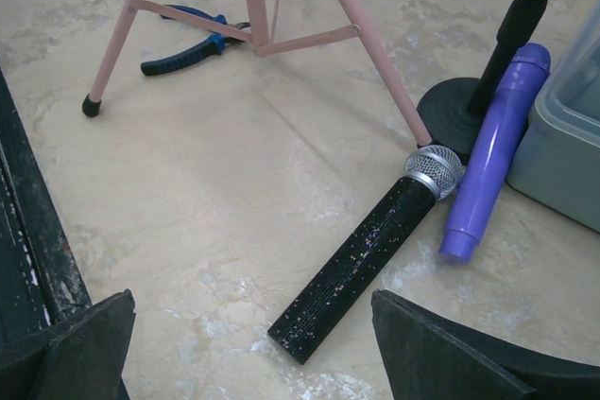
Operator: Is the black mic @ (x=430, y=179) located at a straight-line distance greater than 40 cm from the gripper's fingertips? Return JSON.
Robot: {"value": false}
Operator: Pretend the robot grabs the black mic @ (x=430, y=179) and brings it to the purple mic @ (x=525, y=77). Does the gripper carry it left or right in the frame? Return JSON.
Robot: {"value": "right"}
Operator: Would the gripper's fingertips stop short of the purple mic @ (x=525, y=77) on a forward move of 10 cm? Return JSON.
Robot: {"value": true}
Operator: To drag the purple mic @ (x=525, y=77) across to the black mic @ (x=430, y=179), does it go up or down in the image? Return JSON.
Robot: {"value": "down"}
